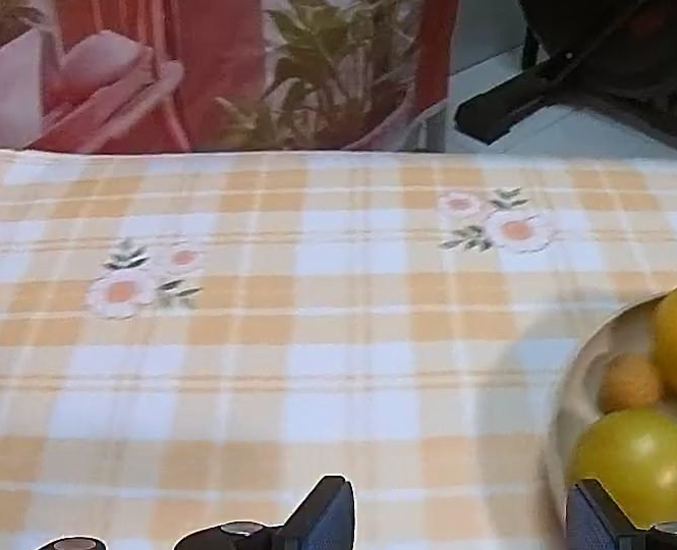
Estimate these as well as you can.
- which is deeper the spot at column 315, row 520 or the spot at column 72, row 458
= spot at column 72, row 458
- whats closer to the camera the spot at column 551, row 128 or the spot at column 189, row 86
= spot at column 189, row 86
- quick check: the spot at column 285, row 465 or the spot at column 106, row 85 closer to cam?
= spot at column 285, row 465
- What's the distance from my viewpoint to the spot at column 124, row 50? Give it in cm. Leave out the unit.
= 61.1
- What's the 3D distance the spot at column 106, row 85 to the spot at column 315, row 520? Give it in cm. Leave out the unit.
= 56.1
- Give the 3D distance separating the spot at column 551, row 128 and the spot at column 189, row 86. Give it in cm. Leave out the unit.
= 92.8
